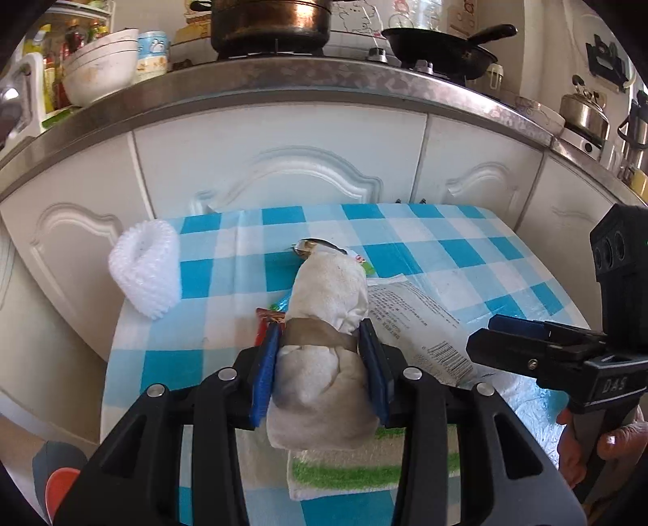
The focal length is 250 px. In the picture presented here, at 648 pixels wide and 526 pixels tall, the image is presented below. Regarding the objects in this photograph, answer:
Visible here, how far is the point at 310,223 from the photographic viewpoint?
12.48 inches

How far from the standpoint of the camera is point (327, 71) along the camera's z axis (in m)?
0.21

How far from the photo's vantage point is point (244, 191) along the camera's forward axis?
318 millimetres

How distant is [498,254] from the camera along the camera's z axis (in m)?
0.30

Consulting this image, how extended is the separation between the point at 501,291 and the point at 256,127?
0.36 m

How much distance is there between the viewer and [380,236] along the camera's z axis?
0.31 m

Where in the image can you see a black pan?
[441,48]

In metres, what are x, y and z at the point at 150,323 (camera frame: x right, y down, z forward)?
(-0.156, 0.055, 0.185)

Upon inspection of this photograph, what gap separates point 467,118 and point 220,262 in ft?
1.39

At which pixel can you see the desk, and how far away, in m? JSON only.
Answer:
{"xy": [445, 239], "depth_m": 0.316}

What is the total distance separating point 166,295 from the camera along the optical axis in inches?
7.11

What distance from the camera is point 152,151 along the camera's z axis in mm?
239

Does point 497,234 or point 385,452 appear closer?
point 385,452

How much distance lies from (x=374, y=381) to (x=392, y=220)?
0.945 ft

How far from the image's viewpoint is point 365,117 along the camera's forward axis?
286mm

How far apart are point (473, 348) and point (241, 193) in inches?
12.47

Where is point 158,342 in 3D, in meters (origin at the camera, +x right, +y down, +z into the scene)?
(-0.138, 0.067, 0.173)

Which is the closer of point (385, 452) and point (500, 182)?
point (385, 452)

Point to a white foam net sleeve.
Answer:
(148,268)
